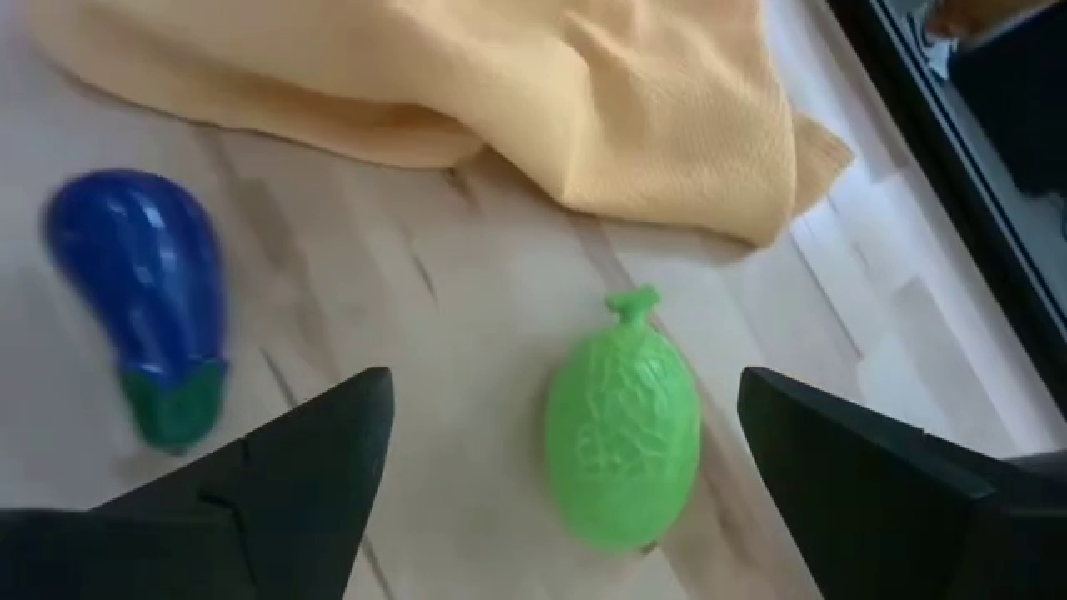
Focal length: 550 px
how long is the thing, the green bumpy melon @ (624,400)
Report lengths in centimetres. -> 8.4 cm.
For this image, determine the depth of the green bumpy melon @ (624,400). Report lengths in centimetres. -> 15.7 cm.
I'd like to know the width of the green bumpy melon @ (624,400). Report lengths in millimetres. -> 47 mm.
